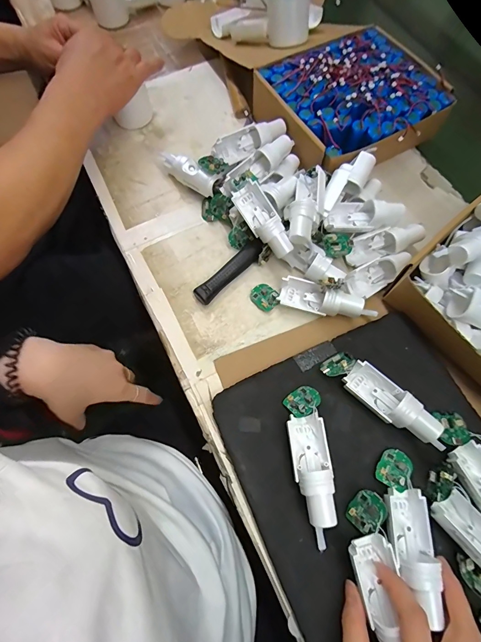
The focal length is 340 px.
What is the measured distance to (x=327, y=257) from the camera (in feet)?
1.291

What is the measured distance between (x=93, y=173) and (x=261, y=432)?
1.354 ft

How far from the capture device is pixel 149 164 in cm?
48.5

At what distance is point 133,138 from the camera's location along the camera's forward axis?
50.2 centimetres

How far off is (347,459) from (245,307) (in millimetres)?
195

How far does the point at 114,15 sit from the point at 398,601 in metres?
0.899

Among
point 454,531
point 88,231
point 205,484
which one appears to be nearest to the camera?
point 454,531

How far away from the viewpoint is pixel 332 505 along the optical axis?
28.4 cm

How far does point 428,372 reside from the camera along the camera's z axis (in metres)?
0.360

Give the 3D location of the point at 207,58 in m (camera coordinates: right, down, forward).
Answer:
(-0.056, -0.445, 0.574)

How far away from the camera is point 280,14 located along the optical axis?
0.477 meters

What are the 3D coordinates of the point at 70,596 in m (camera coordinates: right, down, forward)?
(-0.088, 0.143, 0.176)

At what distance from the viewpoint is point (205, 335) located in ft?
1.272

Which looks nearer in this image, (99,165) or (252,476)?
(252,476)

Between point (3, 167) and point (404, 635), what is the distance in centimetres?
52.7

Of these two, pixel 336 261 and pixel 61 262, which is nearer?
pixel 336 261

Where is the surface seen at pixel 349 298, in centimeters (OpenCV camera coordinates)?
(11.6, -2.4, 36.2)

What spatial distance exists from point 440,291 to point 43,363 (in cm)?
39.9

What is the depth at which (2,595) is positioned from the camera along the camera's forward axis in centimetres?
15.9

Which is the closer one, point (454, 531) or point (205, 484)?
point (454, 531)

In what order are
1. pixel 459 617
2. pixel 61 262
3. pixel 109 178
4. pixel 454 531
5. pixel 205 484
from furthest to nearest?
pixel 61 262 → pixel 109 178 → pixel 205 484 → pixel 454 531 → pixel 459 617

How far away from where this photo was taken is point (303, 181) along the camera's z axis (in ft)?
1.353

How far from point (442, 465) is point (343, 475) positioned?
90 mm
